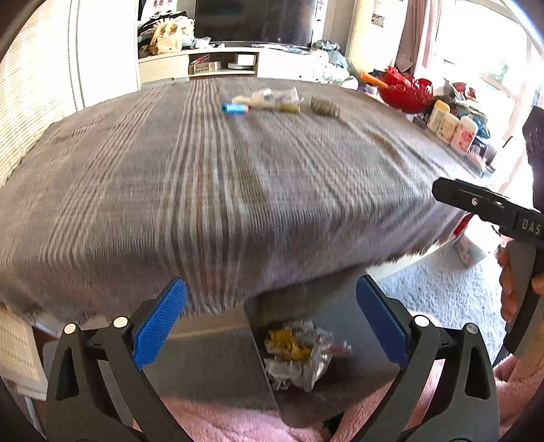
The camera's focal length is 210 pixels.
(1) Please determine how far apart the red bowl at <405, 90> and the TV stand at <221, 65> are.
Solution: 1.361 metres.
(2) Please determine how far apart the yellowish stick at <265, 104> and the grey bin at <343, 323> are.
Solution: 0.462 metres.
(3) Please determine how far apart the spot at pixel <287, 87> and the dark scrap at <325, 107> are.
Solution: 0.184 metres.
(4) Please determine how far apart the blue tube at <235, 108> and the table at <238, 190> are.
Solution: 0.165 metres.
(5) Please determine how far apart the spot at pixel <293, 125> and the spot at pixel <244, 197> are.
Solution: 0.154 metres.
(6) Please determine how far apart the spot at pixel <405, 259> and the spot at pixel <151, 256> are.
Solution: 0.627 metres.
